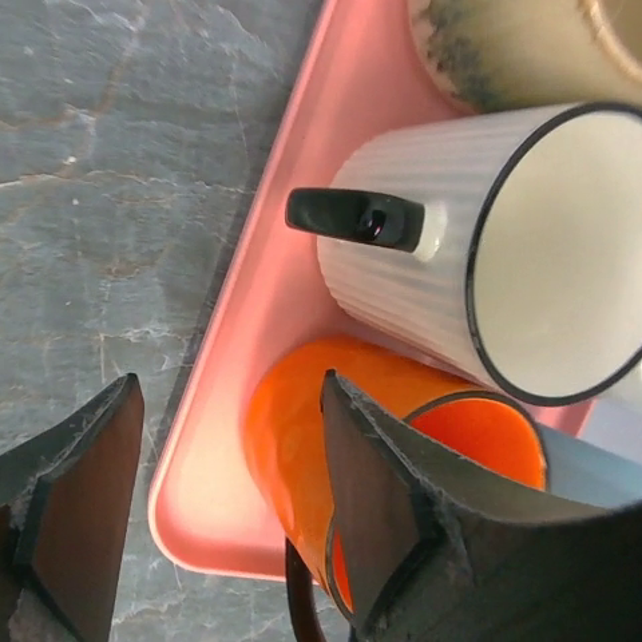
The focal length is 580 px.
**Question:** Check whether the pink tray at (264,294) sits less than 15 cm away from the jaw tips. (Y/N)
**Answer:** Y

